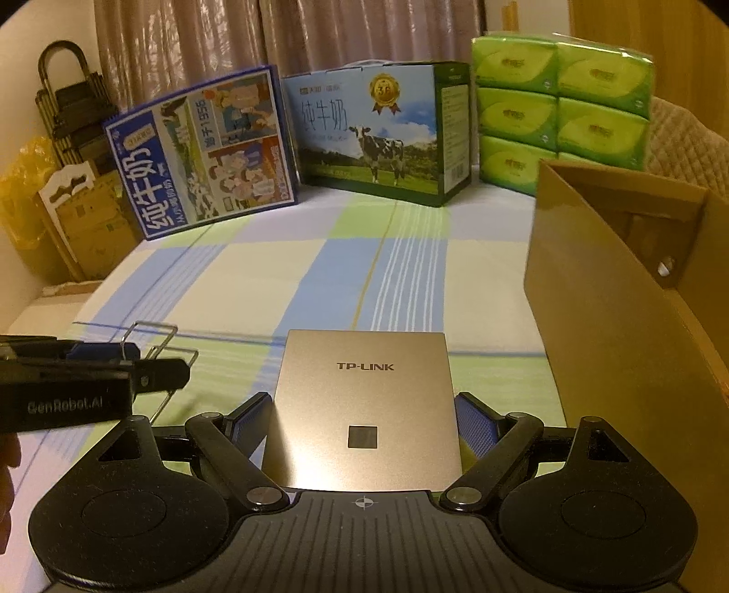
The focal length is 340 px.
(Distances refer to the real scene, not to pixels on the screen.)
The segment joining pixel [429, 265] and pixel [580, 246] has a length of 19 centimetres.
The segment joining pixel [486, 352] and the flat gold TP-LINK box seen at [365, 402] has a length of 15 centimetres.
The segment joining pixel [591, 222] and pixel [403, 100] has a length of 31 centimetres.
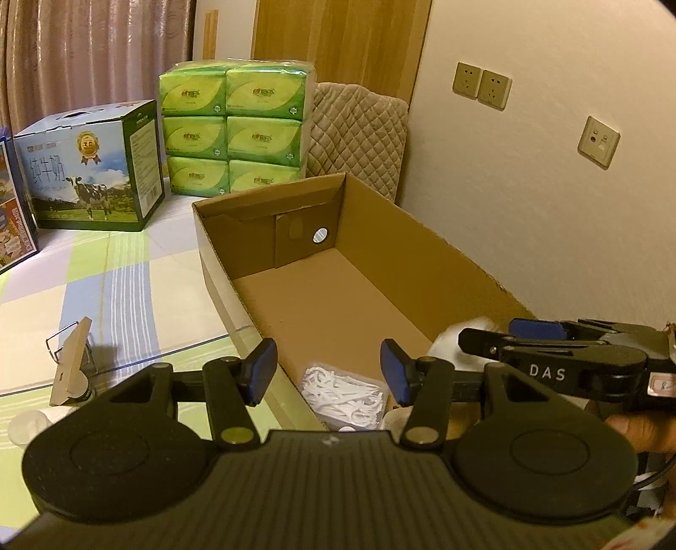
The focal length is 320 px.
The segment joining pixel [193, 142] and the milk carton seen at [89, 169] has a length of 19 centimetres.
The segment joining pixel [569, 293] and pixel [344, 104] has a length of 70 centimetres.
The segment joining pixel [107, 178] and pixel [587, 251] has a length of 93 centimetres.
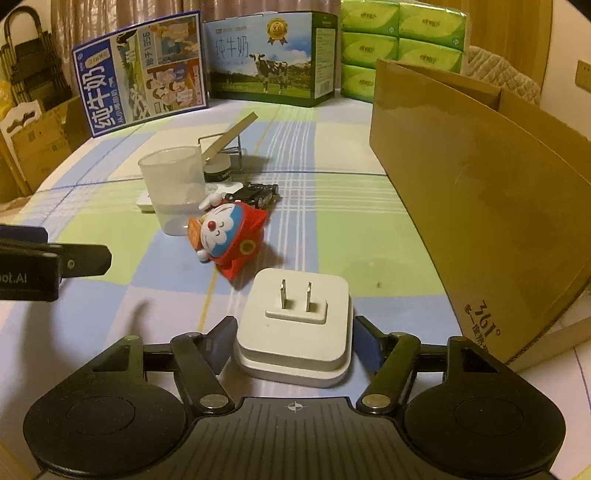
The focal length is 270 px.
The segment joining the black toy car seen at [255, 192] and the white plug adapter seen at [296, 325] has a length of 15 centimetres.
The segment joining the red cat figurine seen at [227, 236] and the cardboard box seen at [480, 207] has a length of 16 centimetres.
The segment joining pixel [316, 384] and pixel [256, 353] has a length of 3 centimetres.
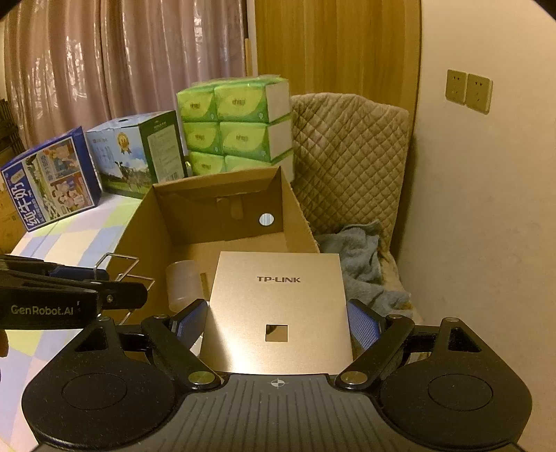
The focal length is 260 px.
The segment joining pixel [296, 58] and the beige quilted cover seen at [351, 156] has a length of 32 centimetres.
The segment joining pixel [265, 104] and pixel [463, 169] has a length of 52 centimetres.
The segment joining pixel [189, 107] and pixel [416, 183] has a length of 72 centimetres.
